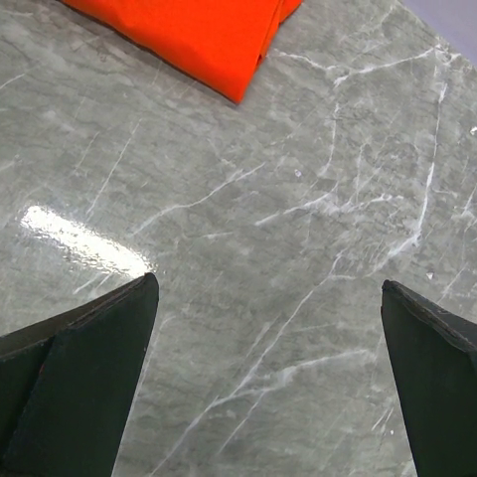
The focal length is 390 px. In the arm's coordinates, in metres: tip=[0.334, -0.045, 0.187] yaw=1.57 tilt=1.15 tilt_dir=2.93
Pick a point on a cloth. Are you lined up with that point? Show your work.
Cloth: at (218, 40)
Where the gripper would land, going straight down: (182, 308)
Gap right in the picture ≈ 0.006 m
Gap up in the picture ≈ 0.214 m
Picture right, in the arm's axes = (cos(yaw), sin(yaw)) = (cos(1.57), sin(1.57)) = (0.001, 1.000)
Picture up, in the arm's axes = (-sin(yaw), cos(yaw)) = (-1.000, 0.001)
Move = gap right · picture right + gap up · picture up = 0.006 · (0.001, 1.000) + 0.214 · (-1.000, 0.001) = (-0.214, 0.006) m
Goal = tip + move = (0.334, -0.045) + (-0.214, 0.006) = (0.120, -0.039) m
Distance to move = √((-0.214)² + 0.006²) = 0.214 m
Lined up (within 0.02 m)? 0.214 ≥ 0.02, so no
